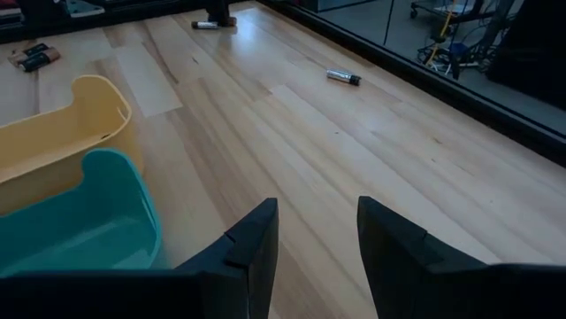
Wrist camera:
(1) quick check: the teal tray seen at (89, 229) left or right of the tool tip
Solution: For alignment with the teal tray seen at (89, 229), the direction of travel is left.
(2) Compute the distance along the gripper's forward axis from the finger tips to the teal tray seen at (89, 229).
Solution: Along the gripper's pointing direction, the teal tray seen at (89, 229) lies ahead of the fingertips by 71 mm.
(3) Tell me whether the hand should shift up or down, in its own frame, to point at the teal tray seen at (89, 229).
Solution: To aim directly at the teal tray seen at (89, 229), the end effector must shift, in its own frame, down.
